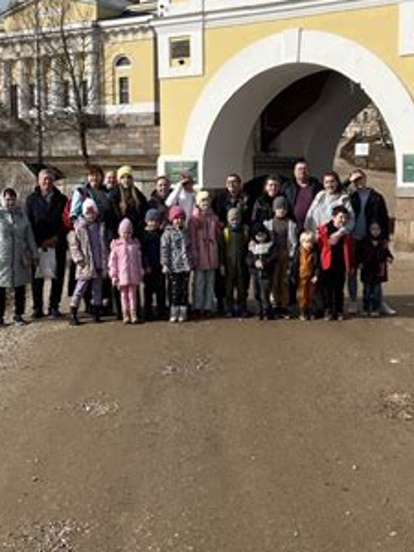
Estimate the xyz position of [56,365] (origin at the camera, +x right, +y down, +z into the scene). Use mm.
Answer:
(-1288, 756, 6890)

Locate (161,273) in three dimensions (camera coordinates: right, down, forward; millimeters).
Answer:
(-500, -36, 8708)

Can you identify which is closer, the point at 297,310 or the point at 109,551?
the point at 109,551

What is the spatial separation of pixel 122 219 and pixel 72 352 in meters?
1.77

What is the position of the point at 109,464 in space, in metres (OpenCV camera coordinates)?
(-0.55, 1.07, 4.61)

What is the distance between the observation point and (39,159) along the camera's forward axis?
4064 cm

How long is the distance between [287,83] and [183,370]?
10889 millimetres

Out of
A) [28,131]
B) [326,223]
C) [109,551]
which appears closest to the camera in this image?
[109,551]

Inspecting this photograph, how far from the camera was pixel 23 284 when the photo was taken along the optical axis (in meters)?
8.71

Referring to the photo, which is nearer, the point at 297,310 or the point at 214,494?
the point at 214,494

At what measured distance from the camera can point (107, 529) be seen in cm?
385

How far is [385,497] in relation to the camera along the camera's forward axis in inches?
159

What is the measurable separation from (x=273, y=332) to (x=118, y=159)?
33077mm

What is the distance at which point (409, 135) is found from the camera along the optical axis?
1343cm

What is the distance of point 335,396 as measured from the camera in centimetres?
568

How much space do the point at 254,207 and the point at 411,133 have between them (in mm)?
5787

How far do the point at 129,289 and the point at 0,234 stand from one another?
4.82 ft

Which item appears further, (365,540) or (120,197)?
(120,197)

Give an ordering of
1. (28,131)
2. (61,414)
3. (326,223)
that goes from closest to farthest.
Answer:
(61,414) < (326,223) < (28,131)

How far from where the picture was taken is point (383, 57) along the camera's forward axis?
13.6 meters

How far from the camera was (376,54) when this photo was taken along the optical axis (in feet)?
44.8

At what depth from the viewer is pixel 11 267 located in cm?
856

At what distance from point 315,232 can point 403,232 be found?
5.72 meters
